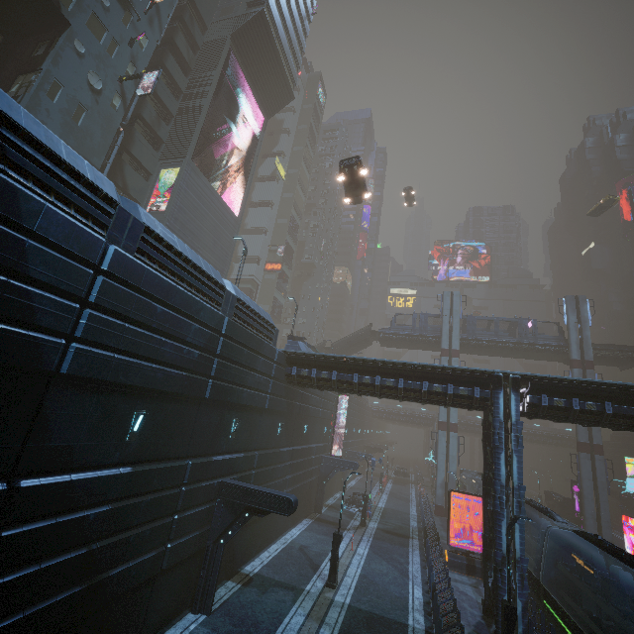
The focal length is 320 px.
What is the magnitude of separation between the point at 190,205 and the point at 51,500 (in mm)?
24675

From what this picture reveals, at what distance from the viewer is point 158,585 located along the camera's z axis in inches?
448

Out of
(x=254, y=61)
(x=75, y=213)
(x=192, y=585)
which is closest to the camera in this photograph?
(x=75, y=213)

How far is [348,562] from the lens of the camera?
65.5 ft

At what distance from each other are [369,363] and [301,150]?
200ft

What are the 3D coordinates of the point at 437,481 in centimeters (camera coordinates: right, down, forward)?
(1375, 1885, 3622)

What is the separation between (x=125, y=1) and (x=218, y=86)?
32200 mm

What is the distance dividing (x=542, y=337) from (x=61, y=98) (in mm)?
50142

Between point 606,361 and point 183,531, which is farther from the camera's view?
point 606,361

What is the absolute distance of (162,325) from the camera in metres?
10.6

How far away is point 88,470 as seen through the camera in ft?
28.9

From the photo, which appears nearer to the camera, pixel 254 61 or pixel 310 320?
pixel 254 61

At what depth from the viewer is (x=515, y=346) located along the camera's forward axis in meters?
39.9

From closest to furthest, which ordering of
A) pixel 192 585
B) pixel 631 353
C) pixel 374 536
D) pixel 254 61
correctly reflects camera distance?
1. pixel 192 585
2. pixel 374 536
3. pixel 254 61
4. pixel 631 353

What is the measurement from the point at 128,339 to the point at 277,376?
11.3 metres

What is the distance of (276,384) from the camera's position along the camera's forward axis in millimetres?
19703

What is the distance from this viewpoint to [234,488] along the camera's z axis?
14.1 metres

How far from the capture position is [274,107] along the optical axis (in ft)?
127

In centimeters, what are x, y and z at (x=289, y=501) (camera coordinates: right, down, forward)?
(-115, 777, 1333)

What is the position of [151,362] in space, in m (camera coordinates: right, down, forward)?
(-5.49, 1.49, 10.48)

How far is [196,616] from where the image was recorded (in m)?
12.8

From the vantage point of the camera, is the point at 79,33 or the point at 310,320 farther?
the point at 310,320

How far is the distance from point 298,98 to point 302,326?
50200 mm
